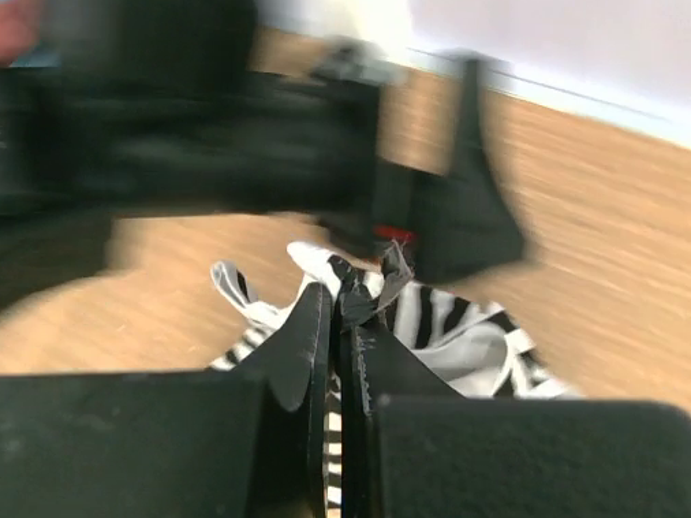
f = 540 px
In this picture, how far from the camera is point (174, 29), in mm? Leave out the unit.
159
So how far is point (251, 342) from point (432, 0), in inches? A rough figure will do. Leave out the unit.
15
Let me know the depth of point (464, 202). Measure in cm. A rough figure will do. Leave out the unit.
24
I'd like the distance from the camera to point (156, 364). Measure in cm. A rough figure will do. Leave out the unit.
53
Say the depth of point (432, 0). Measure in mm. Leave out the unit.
536
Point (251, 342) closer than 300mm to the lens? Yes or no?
No.
